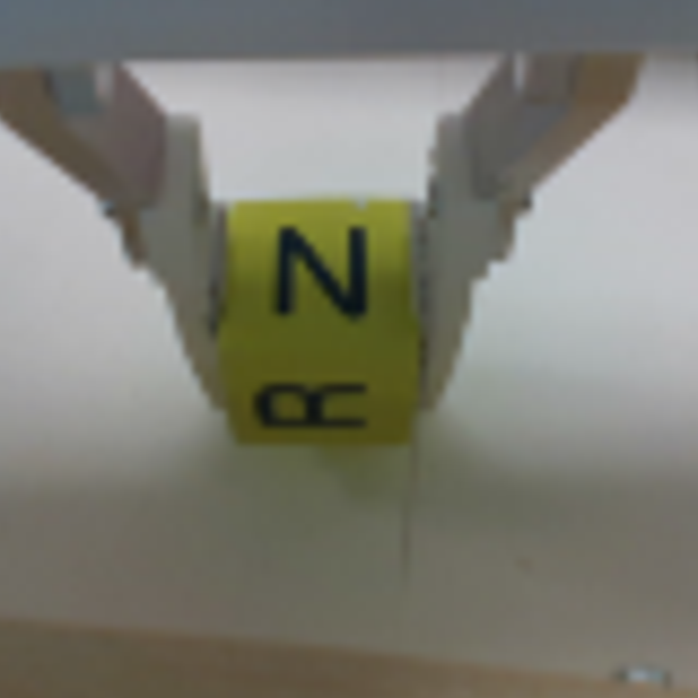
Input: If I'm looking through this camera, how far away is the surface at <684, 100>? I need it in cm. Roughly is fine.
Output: 26
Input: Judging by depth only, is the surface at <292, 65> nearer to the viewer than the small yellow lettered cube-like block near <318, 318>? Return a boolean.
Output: False
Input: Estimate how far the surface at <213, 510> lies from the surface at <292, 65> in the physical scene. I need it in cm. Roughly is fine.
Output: 14
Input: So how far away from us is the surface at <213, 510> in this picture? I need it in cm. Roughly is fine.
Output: 19
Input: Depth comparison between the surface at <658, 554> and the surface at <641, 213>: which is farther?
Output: surface at <641, 213>
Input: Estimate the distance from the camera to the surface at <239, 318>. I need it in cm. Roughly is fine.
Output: 18
